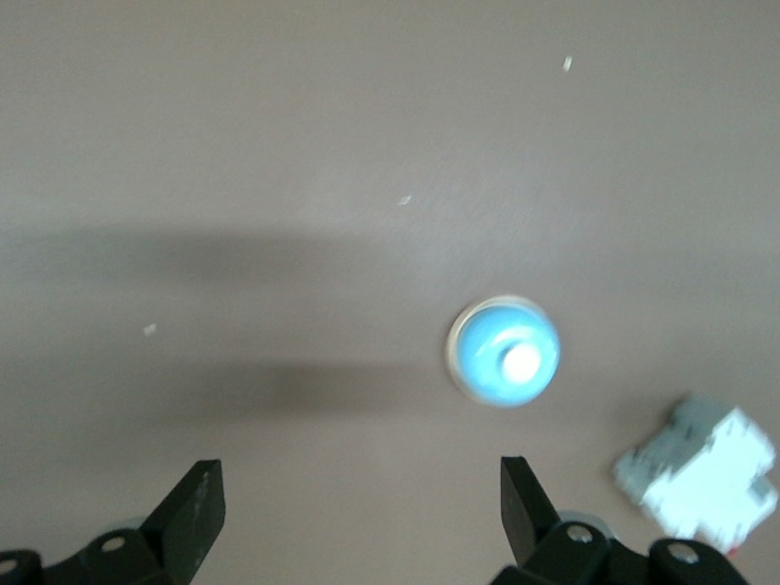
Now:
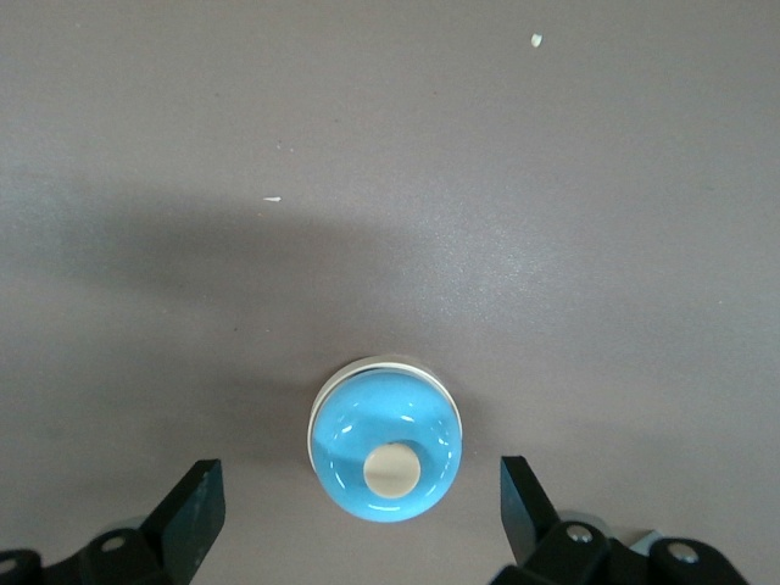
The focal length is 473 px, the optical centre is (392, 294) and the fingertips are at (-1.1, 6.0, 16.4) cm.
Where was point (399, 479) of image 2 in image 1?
[526, 369]
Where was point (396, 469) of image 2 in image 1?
[525, 362]
